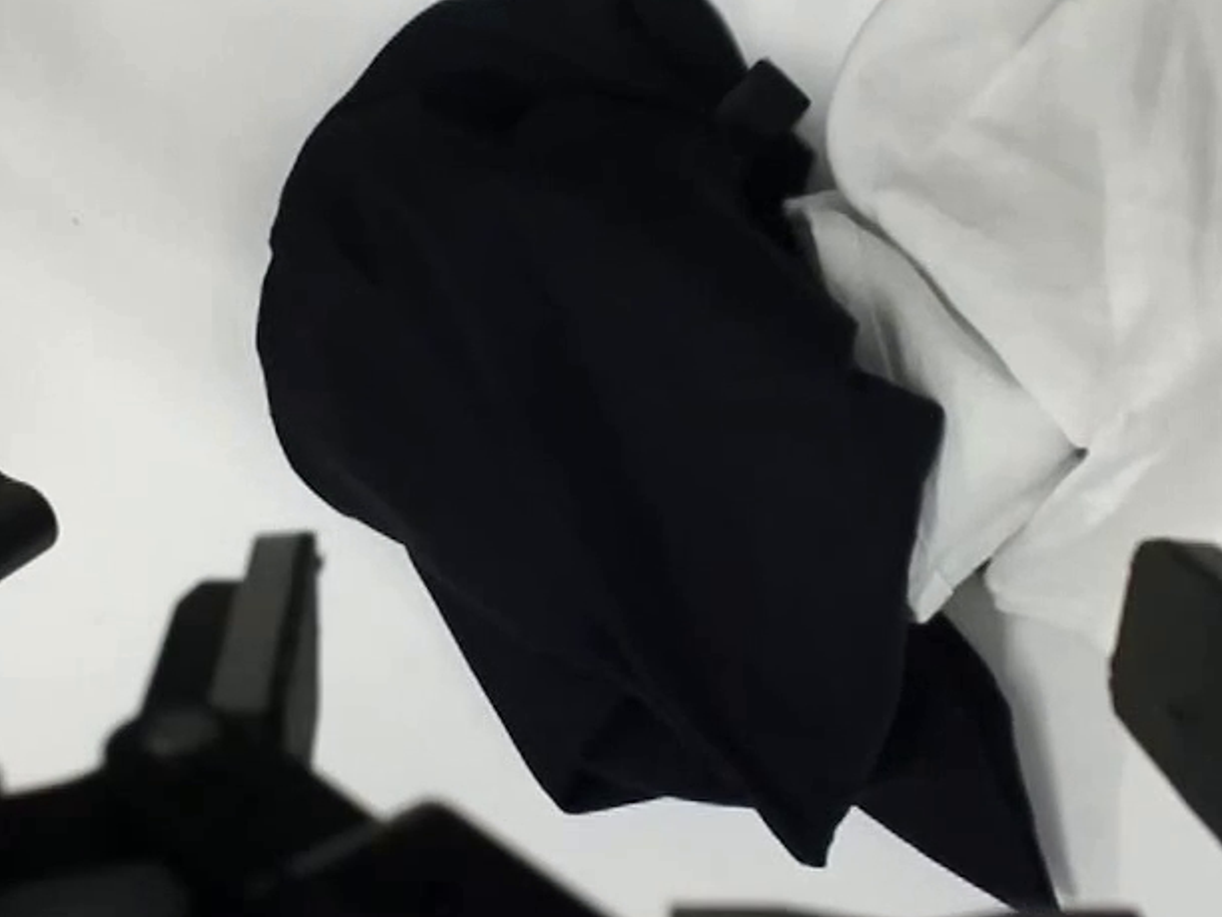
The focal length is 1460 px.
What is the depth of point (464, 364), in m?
0.473
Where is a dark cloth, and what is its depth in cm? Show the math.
Location: (598, 398)
Edge pixels: (428, 11), (802, 863)
Size in the image = sqrt((802 - 428)**2 + (863 - 11)**2) = 930 px
Real size ~ 31.2 cm
Depth = focal length * real size / size in the image = 1460 * 31.2 / 930 = 49.0 cm
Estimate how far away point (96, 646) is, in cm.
77.4
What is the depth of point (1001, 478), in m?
0.423
